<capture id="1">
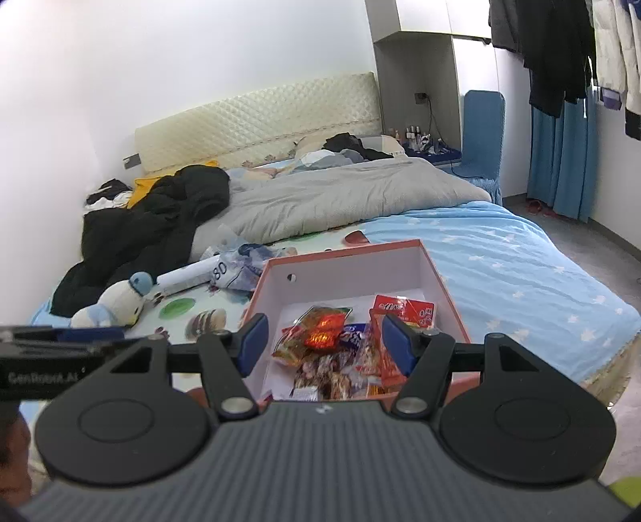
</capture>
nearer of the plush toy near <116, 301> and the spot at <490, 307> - the spot at <490, 307>
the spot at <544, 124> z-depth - 161.2 centimeters
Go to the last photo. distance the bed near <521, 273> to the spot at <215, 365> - 67.4 centimeters
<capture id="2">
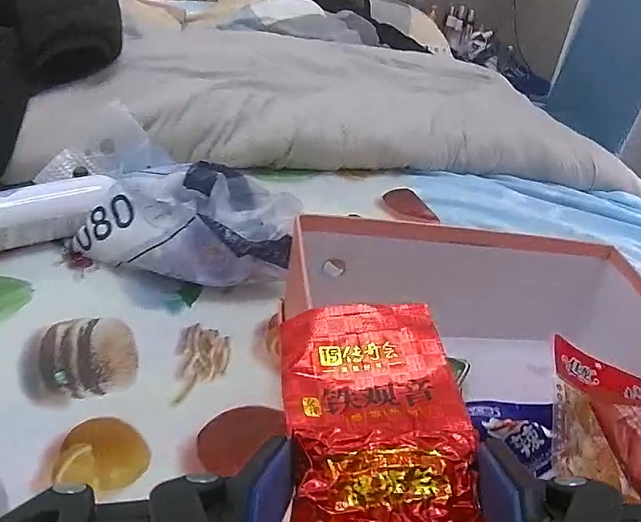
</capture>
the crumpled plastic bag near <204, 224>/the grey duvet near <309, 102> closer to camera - the crumpled plastic bag
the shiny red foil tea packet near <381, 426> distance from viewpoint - 15.2 centimeters
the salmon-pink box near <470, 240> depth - 49.9 centimeters
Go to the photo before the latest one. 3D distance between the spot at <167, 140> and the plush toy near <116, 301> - 164.1 centimeters
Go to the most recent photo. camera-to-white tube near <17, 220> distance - 53.7 centimeters
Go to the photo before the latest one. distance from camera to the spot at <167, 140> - 180.2 centimeters
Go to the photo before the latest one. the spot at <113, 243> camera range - 75.4 centimeters
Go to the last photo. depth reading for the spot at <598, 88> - 167.4 centimeters
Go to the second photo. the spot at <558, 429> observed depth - 38.1 centimeters
